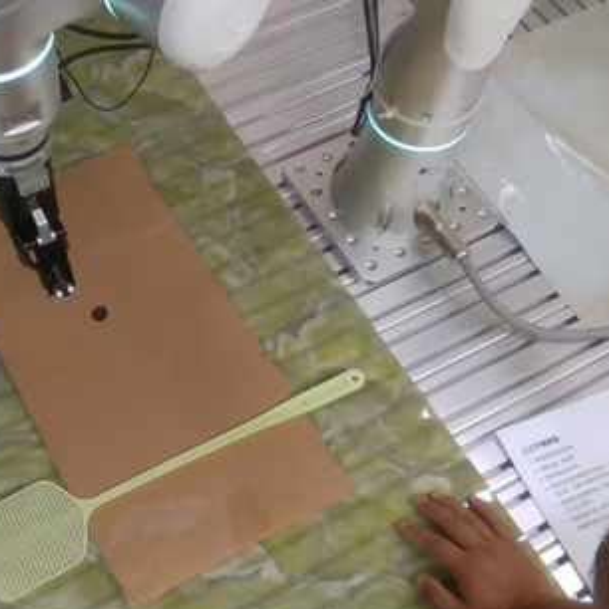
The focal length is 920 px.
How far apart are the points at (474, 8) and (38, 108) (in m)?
0.446
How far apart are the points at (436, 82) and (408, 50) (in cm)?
4.6
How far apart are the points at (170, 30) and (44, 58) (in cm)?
13.7
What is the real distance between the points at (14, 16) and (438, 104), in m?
0.551
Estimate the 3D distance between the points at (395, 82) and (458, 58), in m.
0.086
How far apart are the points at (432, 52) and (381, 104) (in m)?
0.113
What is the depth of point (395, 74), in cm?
102.3
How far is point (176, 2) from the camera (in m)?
0.614
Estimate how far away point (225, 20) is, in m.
0.635
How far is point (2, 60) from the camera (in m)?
0.671
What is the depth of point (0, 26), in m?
0.644
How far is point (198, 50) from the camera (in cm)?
64.1
